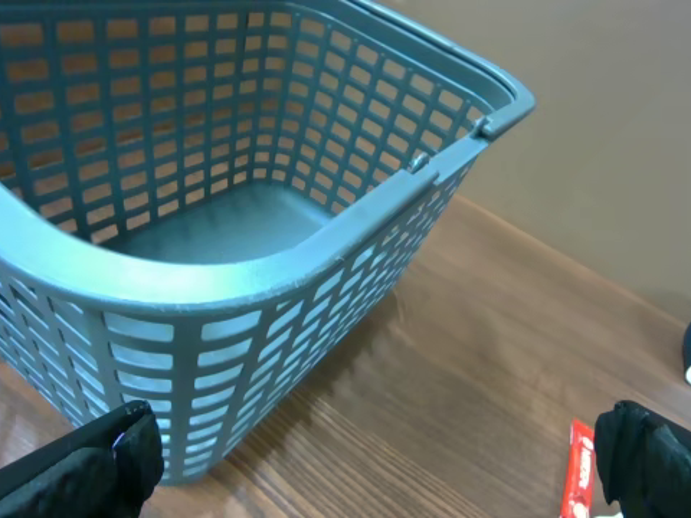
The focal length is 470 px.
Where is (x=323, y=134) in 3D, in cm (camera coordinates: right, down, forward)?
(-2.5, -14.7, 55.8)

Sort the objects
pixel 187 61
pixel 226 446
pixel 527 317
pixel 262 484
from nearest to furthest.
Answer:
pixel 226 446 < pixel 262 484 < pixel 187 61 < pixel 527 317

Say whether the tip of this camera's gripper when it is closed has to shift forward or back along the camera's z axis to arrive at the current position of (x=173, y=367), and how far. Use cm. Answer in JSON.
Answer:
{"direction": "forward", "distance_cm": 10.4}

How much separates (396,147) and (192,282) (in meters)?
0.419

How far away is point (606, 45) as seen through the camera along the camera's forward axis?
605 millimetres

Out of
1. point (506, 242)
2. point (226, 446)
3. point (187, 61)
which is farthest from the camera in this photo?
point (506, 242)

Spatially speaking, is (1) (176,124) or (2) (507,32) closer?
(1) (176,124)

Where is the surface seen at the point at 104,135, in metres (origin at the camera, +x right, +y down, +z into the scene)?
(-0.200, -0.103, 0.407)

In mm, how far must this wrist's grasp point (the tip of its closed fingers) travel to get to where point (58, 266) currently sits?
103

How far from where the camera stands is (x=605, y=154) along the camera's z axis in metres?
0.670

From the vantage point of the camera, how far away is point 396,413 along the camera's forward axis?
1.495 ft

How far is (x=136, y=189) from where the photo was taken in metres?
0.461

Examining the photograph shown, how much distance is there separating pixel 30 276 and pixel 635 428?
0.503 feet

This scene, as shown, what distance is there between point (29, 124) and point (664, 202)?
76.6 centimetres

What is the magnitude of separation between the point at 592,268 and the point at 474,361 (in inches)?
14.58

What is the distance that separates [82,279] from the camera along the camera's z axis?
0.138 metres

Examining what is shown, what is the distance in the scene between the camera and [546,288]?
26.81 inches

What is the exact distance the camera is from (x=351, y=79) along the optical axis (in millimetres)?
506

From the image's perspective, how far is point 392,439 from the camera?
43.4cm

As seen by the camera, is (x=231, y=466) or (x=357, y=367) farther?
(x=357, y=367)

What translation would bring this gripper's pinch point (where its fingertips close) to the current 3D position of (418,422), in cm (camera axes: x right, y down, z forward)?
(6.5, 12.7, 36.0)

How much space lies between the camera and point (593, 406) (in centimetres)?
53.0

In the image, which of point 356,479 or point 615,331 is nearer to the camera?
point 356,479

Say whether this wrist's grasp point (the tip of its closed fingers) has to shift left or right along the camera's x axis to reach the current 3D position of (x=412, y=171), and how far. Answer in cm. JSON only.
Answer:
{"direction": "right", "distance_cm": 2.6}

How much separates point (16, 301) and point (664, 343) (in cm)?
77.4

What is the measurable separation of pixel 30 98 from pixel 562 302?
2.146 feet

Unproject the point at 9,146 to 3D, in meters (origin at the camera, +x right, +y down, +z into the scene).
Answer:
(-0.237, -0.080, 0.350)
